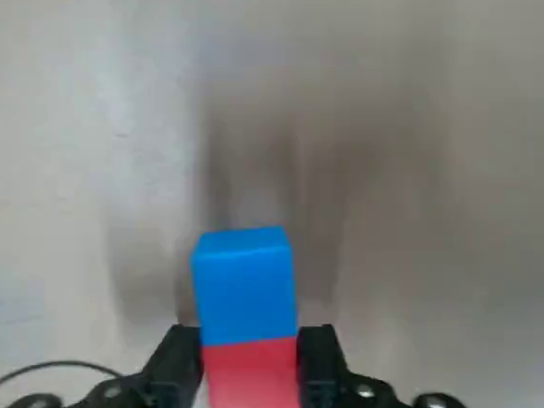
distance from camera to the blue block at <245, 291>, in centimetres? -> Roughly 13.1 centimetres.
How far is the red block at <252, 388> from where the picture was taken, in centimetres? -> Maybe 13.8 centimetres.
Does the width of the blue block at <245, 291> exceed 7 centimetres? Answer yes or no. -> No
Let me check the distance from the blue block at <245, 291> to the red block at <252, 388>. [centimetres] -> 3.8 centimetres or so.
